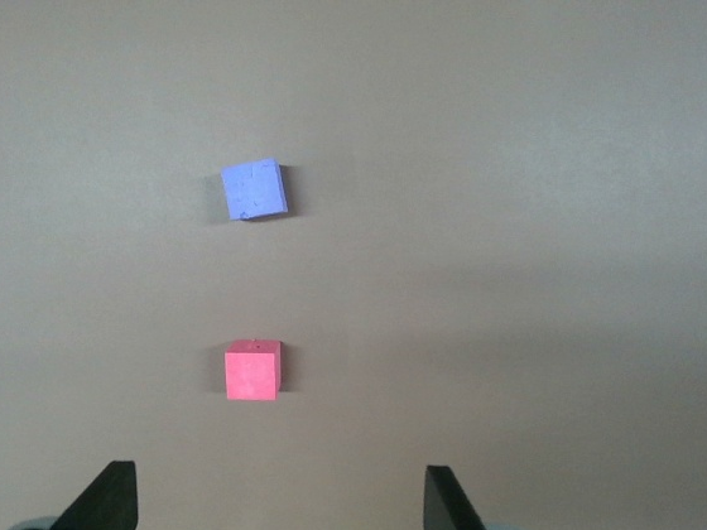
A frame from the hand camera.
sideways and up-down fingertip shift to the purple block near column 253, row 183	5.6 cm left, 16.7 cm up
the pinkish-red cube near column 250, row 360 offset left or right of the fingertips	6.3 cm left
